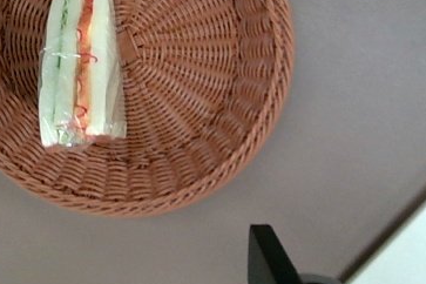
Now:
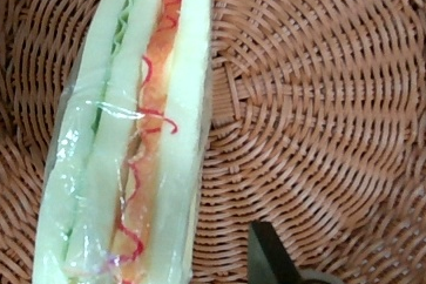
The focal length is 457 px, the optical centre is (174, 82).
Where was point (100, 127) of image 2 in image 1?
[60, 64]
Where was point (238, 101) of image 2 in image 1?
[137, 47]
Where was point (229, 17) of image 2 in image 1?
[124, 1]
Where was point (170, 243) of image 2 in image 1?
[99, 107]
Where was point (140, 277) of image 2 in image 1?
[87, 122]
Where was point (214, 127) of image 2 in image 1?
[127, 64]
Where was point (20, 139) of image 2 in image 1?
[18, 91]
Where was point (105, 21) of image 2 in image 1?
[55, 14]
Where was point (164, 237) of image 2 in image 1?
[96, 105]
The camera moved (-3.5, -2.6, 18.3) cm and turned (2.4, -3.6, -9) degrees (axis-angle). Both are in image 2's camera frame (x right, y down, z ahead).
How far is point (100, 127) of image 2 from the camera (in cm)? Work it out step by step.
Match in image 1: (60, 64)
Lens distortion: small
Corrected for the turn = (60, 64) rotated by (-2.4, 3.6, 9) degrees = (93, 68)
Parallax in y = 68 − 127 = -59 px
Pixels from centre = 68 − 82 = -14 px
Depth = (focal length × move down − pixels from centre × move ahead) / parallax = (457 × (-2.6) − (-14) × 18.3) / (-59) = (-1188.2 − (-256.2)) / (-59) = -932 / (-59) = 15.8 cm
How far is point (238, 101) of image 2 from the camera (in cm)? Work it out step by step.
Match in image 1: (137, 47)
Lens distortion: small
Corrected for the turn = (137, 47) rotated by (-2.4, 3.6, 9) degrees = (170, 63)
Parallax in x = 170 − 238 = -68 px
Pixels from centre = 170 − 174 = -4 px
Depth = (focal length × move right − pixels from centre × move ahead) / parallax = (457 × (-3.5) − (-4) × 18.3) / (-68) = (-1599.5 − (-73.2)) / (-68) = -1526.3 / (-68) = 22.4 cm
